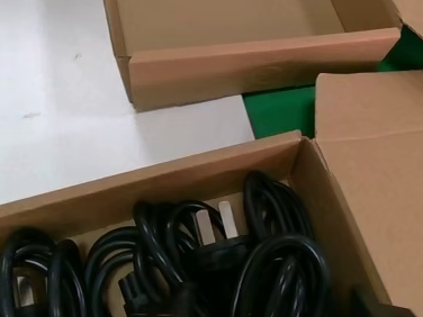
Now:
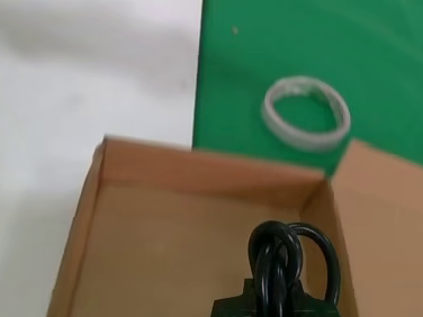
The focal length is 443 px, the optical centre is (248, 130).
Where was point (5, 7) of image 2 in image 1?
out of view
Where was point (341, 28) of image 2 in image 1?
out of view
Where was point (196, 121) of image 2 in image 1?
out of view
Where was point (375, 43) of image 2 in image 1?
out of view
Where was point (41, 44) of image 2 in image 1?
out of view
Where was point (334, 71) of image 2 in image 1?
out of view
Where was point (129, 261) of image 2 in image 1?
out of view
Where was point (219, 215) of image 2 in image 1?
out of view
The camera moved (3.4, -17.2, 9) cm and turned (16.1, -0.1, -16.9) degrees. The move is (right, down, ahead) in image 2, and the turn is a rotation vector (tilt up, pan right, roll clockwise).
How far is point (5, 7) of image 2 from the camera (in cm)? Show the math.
Match in image 1: out of view, so can't triangulate
Estimated depth ~ 46.1 cm
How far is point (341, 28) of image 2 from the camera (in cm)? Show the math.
Match in image 1: out of view, so can't triangulate
Estimated depth ~ 59.5 cm
